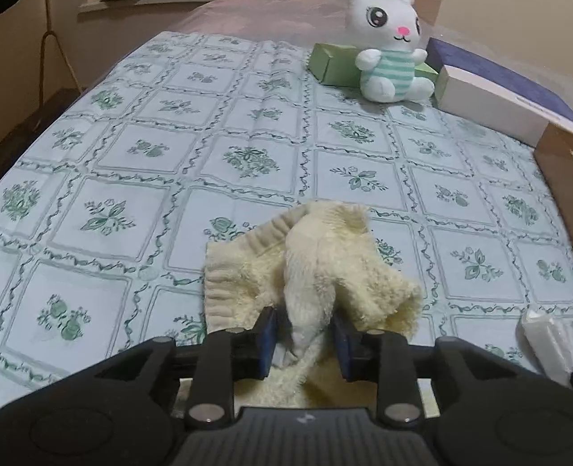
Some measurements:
**How far does the camera sit from the spot at x=121, y=359, in cm?**
Roughly 8.3 cm from the viewpoint.

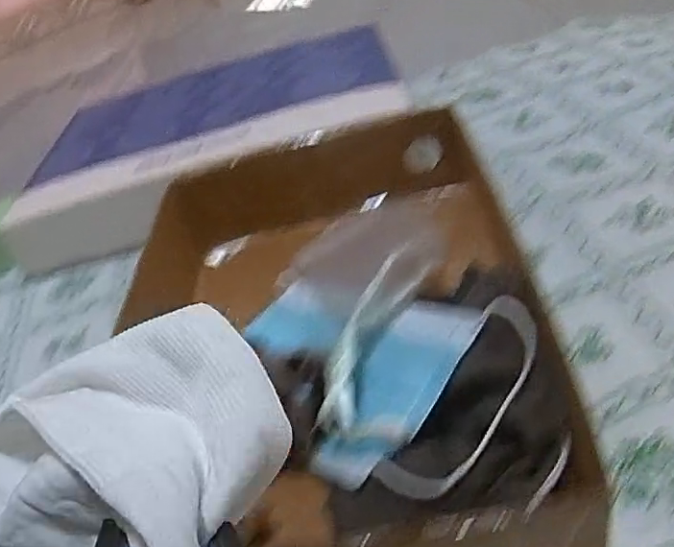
**How far does the camera sit from the spot at x=569, y=153, in cm?**
Roughly 53.0 cm from the viewpoint.

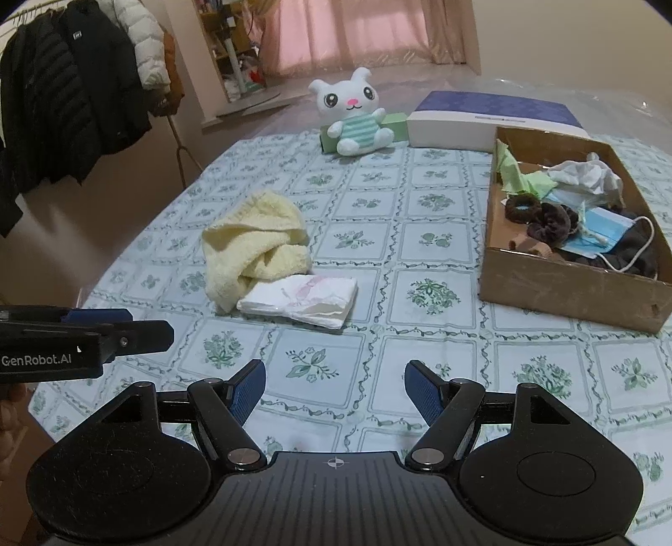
**How far does the camera sit from the spot at x=292, y=399, in cm?**
Roughly 25.6 cm from the viewpoint.

